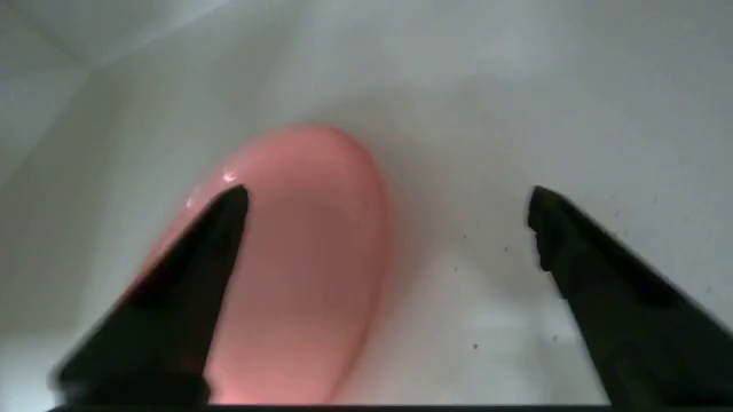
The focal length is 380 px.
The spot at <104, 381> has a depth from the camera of 0.06 metres.
